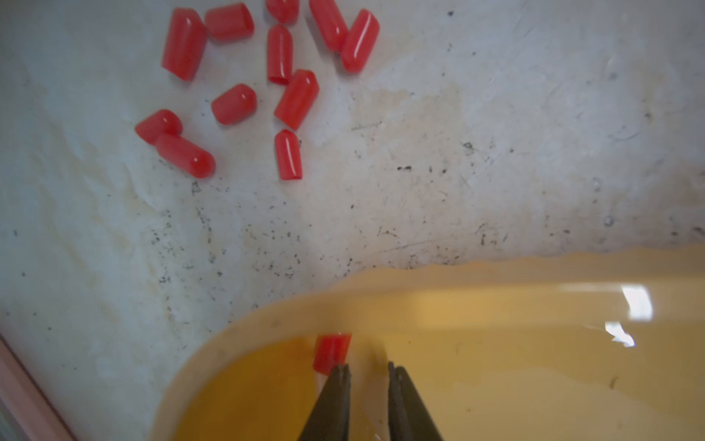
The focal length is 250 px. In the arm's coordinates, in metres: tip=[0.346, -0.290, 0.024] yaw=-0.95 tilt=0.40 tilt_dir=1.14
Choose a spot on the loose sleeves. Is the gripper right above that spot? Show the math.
Loose sleeves: at (296, 99)
Where the gripper would land: (362, 355)
Error right in the image: about -0.023 m
Error up in the image: about 0.095 m
Image right, in the arm's axes = (cos(yaw), sin(yaw)) = (cos(-0.95), sin(-0.95)) = (0.582, -0.813)
Image up, in the arm's axes = (-sin(yaw), cos(yaw)) = (0.813, 0.582)
Move = error right * image right + error up * image up = -0.023 * (0.582, -0.813) + 0.095 * (0.813, 0.582) = (0.064, 0.074) m
New position = tip + move = (0.346, -0.290) + (0.064, 0.074) = (0.410, -0.216) m
Length of the move = sqrt(0.064^2 + 0.074^2) = 0.098 m
Lined up (within 0.02 m)? 0.098 >= 0.02, so no
